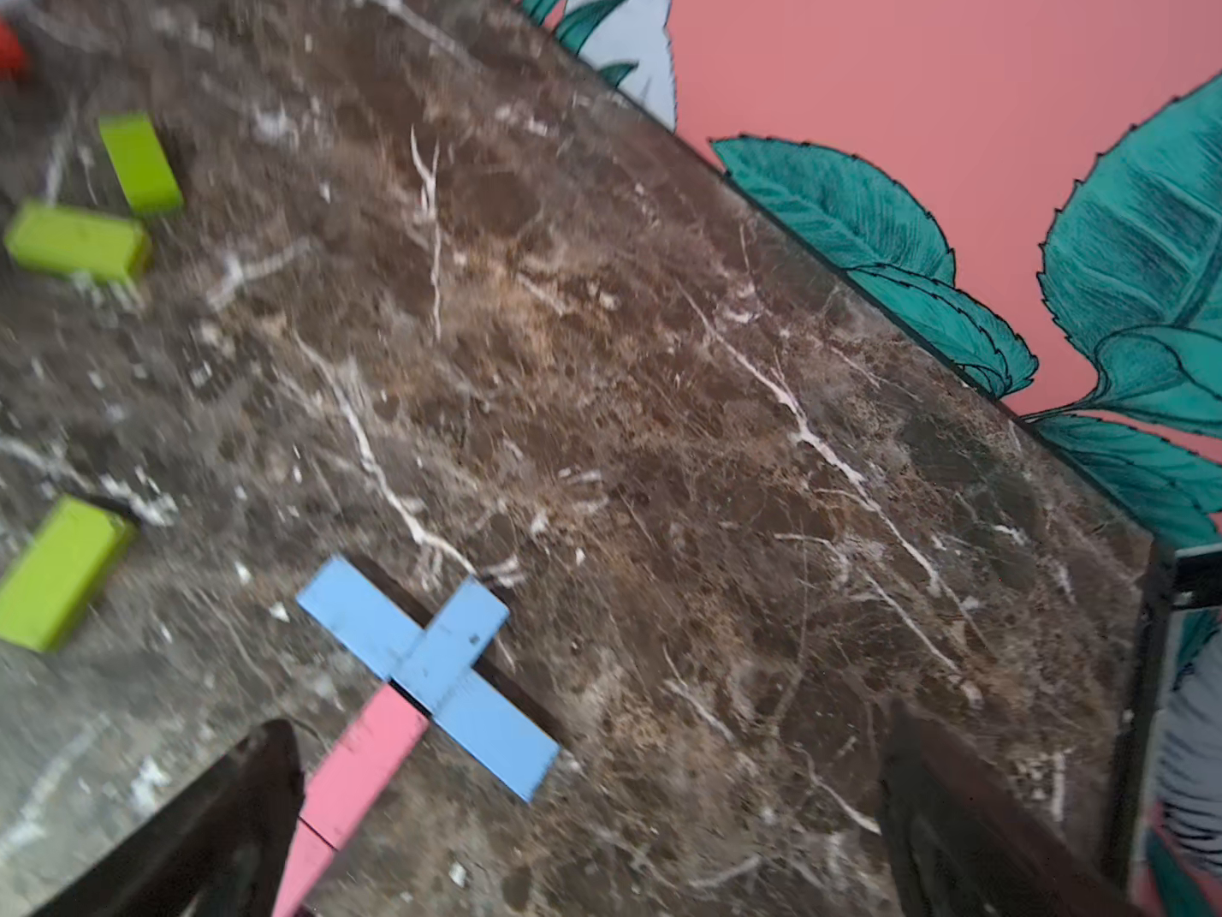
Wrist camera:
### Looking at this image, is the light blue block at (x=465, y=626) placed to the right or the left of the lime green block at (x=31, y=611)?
right

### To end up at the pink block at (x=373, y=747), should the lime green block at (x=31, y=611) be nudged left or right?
right

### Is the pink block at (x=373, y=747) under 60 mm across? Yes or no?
yes

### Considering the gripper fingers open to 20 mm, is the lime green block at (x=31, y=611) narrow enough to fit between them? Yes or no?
no

